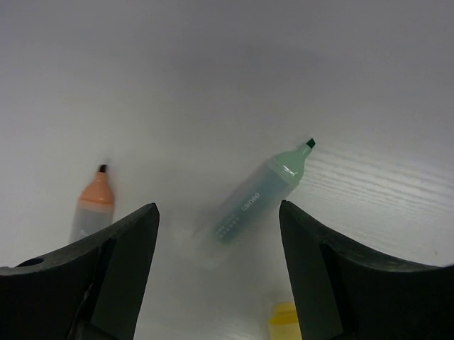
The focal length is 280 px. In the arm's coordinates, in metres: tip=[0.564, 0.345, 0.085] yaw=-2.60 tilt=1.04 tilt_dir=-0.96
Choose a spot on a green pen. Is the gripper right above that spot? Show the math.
Green pen: pixel (259, 195)
Where the gripper would land: (228, 210)
Error right in the image ≈ 0.021 m
Error up in the image ≈ 0.010 m
Image right, in the arm's axes = (cos(yaw), sin(yaw)) = (cos(-2.60), sin(-2.60)) = (-0.857, -0.516)
Image up, in the arm's axes = (-sin(yaw), cos(yaw)) = (0.516, -0.857)
Move = error right × image right + error up × image up = 0.021 × (-0.857, -0.516) + 0.010 × (0.516, -0.857) = (-0.013, -0.019) m
Target = tip + move = (0.564, 0.345) + (-0.013, -0.019) = (0.551, 0.326) m
Distance to move = √((-0.013)² + (-0.019)²) = 0.023 m
Lined up (within 0.02 m)? 0.023 ≥ 0.02, so no
